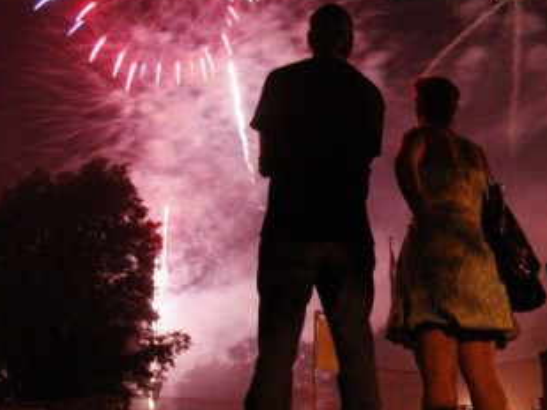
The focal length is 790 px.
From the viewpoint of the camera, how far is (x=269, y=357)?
4.04 metres

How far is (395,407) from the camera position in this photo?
1565 centimetres

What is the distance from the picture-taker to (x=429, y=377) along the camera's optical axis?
4293 millimetres

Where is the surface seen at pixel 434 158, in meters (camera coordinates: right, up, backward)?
(0.96, 0.27, -4.61)

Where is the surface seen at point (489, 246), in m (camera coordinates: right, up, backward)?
(1.27, -0.25, -4.55)

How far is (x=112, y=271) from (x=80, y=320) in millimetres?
3324

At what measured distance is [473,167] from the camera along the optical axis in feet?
15.2

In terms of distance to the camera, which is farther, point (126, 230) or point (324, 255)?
point (126, 230)

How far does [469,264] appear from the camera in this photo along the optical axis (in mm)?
4364

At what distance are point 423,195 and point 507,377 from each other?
10314mm

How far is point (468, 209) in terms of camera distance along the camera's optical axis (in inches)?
178

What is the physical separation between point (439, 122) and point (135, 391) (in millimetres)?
34496

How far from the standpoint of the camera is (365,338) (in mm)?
4277

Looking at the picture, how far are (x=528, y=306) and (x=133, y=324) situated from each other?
34.7 meters

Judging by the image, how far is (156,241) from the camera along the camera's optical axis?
130 ft

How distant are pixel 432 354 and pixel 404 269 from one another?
1.62 ft

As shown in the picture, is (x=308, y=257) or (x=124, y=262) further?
(x=124, y=262)

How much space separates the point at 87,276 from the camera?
37.3m

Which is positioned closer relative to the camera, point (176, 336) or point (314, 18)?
point (314, 18)

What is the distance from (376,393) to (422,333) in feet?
1.32

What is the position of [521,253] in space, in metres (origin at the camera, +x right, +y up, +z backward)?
(1.48, -0.30, -4.59)
